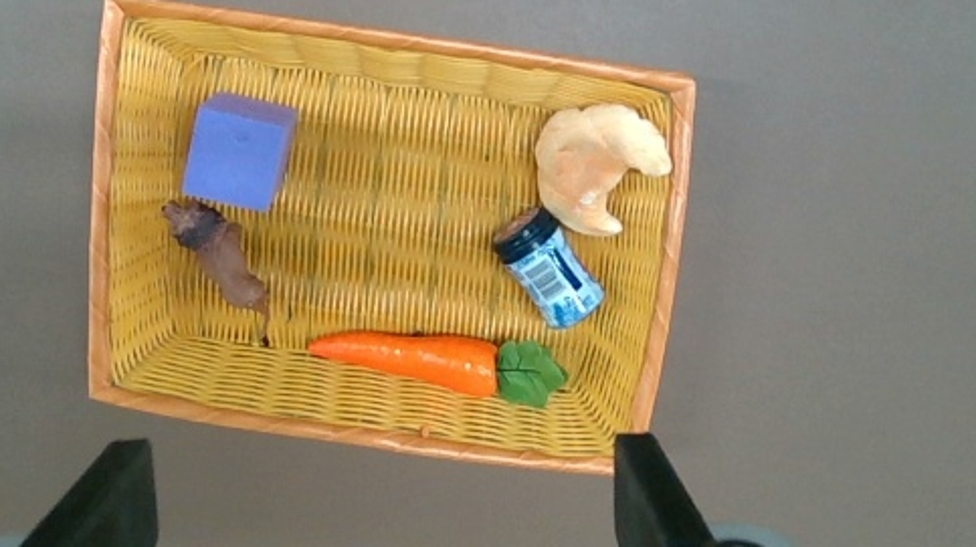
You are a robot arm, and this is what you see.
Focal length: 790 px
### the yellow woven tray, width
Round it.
The yellow woven tray: about 39 centimeters.

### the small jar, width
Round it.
The small jar: about 4 centimeters.

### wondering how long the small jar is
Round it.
Best guess, 8 centimeters.

